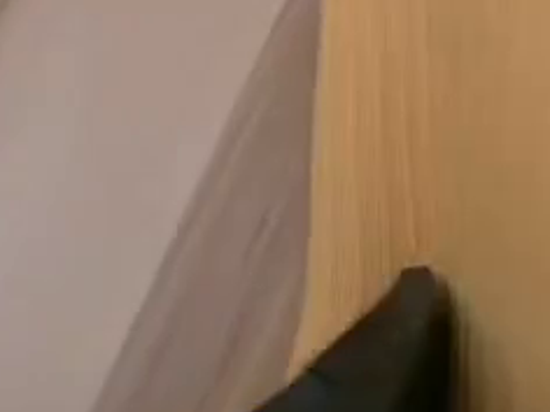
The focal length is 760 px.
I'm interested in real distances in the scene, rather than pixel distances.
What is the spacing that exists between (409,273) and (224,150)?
0.156ft

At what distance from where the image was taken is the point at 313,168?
0.447ft

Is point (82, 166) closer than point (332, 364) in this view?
No

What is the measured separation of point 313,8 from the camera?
0.145 meters

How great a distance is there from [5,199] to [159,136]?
0.086 feet

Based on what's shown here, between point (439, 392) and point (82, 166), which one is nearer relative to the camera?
point (439, 392)

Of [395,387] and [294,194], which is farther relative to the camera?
[294,194]

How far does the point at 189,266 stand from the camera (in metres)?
0.132

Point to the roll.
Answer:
(506, 103)

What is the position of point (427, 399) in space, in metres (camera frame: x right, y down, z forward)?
(0.017, 0.021, 0.081)

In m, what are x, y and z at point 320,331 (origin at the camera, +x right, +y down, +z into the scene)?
(0.008, 0.020, 0.125)

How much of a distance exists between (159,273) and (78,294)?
0.50 inches

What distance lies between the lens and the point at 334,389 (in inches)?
2.80

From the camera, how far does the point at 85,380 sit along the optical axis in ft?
0.419

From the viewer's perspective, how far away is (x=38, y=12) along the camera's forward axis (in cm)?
14.4

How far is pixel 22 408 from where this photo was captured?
0.417ft

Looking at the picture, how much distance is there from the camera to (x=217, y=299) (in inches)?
5.15
